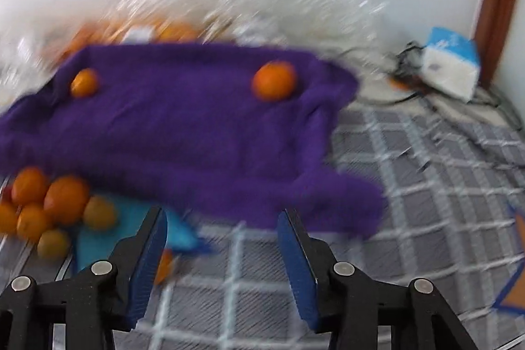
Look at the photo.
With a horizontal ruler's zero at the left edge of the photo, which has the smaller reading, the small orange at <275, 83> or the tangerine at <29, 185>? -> the tangerine
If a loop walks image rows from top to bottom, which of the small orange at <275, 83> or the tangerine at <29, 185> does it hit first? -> the small orange
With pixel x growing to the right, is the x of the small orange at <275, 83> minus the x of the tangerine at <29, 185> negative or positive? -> positive
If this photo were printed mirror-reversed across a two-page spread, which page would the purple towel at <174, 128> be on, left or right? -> right
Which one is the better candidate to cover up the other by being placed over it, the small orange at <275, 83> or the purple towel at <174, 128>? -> the purple towel
